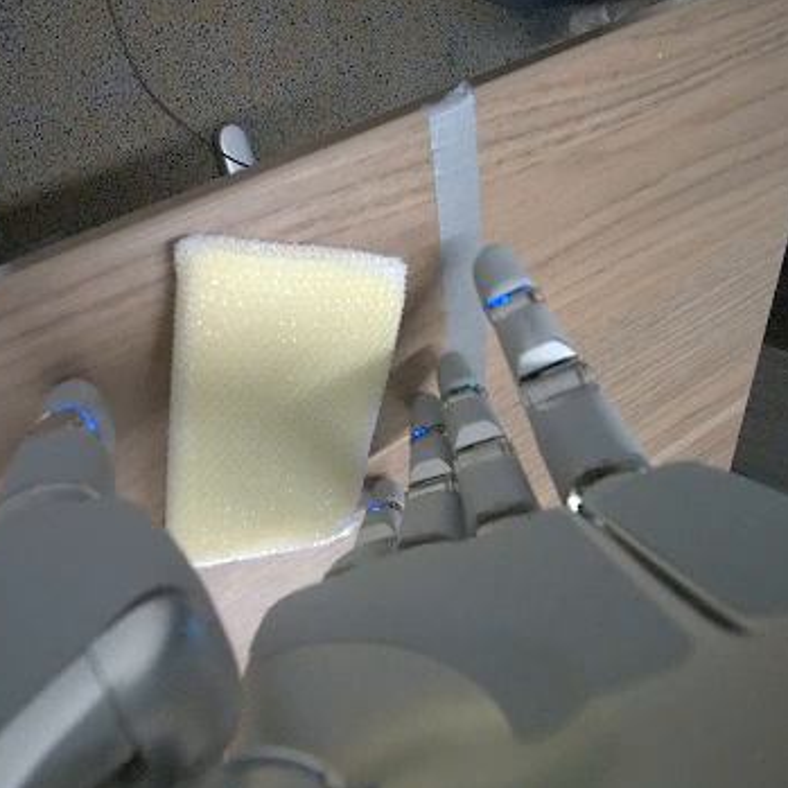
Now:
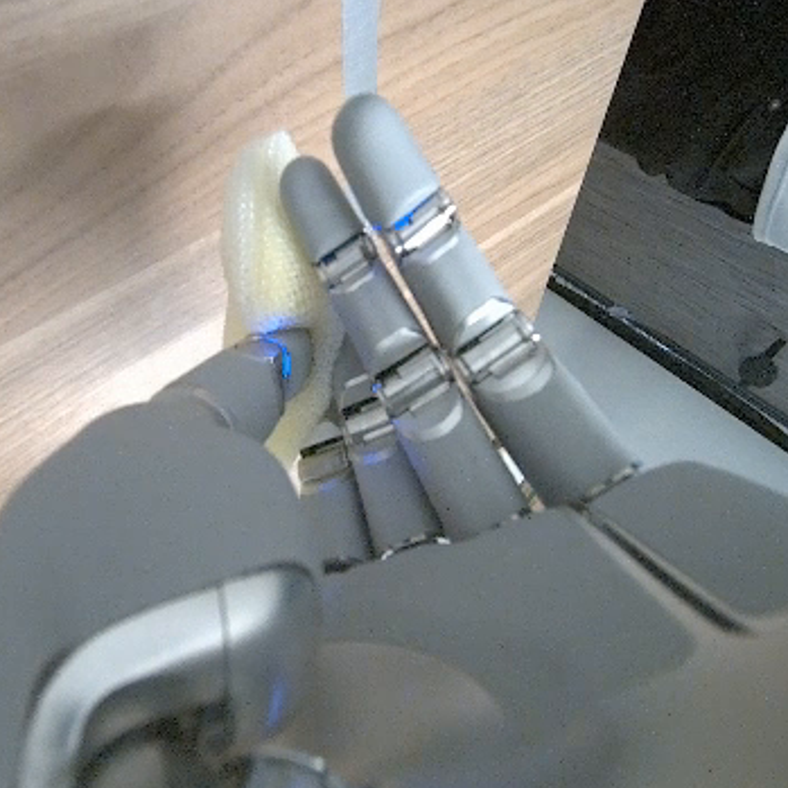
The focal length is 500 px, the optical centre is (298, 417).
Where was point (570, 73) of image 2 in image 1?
[715, 292]
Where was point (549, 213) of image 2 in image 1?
[713, 433]
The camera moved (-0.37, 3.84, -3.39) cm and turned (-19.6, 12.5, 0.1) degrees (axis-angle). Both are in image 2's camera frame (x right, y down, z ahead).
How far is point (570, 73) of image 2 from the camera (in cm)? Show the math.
Same point in image 1: (715, 292)
Lens distortion: small, but non-square pixels can throw off triangulation
Depth ≈ 30.6 cm
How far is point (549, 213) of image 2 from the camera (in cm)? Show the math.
Same point in image 1: (713, 433)
Lens distortion: small, but non-square pixels can throw off triangulation
Depth ≈ 39.5 cm
